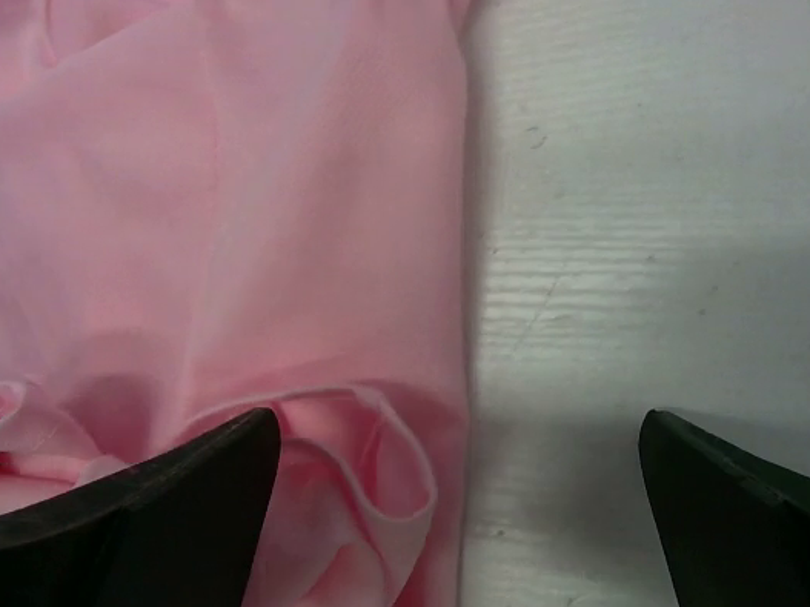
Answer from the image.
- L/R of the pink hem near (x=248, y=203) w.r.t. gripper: left
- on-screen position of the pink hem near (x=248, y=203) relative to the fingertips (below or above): above
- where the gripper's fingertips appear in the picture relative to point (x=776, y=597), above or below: above
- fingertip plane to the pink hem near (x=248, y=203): 0.052 metres
